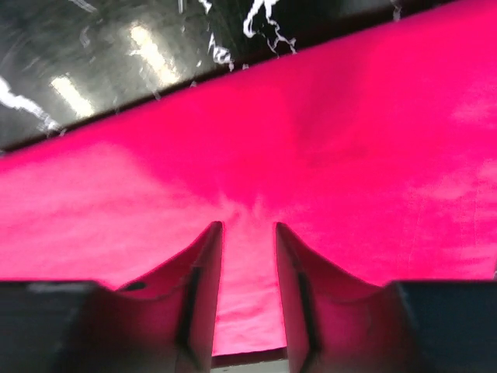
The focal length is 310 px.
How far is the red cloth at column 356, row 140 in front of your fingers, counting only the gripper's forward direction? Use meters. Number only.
0.020
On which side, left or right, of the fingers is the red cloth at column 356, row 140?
right
